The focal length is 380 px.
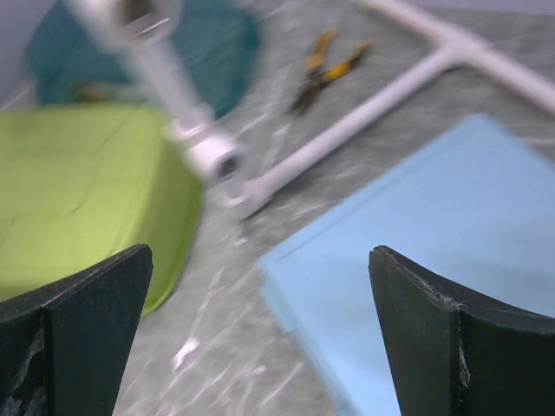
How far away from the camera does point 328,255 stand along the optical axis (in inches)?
13.06

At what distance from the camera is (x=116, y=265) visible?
11.8cm

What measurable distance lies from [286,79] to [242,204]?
0.235 m

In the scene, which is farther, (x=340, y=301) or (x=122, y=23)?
(x=340, y=301)

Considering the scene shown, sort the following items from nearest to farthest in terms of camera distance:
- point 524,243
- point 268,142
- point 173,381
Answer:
1. point 524,243
2. point 173,381
3. point 268,142

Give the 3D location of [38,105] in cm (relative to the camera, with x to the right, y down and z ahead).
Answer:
(-39.3, -16.9, 60.9)

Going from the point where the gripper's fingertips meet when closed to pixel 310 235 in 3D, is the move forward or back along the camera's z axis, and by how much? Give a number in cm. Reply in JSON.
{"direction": "forward", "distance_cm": 19.5}

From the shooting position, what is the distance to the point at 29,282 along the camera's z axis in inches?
14.77

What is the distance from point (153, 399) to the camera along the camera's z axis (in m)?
0.378

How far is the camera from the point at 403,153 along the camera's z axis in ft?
1.515

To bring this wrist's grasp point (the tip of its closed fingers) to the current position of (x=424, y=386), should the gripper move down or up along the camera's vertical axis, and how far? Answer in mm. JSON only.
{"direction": "down", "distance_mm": 28}

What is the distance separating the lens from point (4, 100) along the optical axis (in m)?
0.645

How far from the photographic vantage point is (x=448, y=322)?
0.269 feet

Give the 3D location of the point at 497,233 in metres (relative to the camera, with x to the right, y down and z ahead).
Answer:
(0.184, 0.021, 0.314)

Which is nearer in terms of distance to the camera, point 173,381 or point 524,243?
point 524,243

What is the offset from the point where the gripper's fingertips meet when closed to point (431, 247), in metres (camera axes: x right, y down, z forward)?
(0.137, 0.015, 0.169)

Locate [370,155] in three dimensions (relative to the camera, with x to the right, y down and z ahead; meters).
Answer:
(0.116, -0.065, 0.468)

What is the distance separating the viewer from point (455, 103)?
483 mm

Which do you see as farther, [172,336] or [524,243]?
[172,336]

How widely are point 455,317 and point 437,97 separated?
1.569 feet

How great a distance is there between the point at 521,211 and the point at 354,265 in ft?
0.490

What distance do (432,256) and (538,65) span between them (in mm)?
356

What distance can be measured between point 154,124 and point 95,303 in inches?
14.81

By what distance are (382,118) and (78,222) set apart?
38.5 cm

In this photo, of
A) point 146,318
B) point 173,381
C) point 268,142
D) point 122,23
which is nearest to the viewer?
point 122,23

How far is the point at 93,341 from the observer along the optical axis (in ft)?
0.336

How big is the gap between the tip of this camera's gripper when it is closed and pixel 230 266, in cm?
29.0
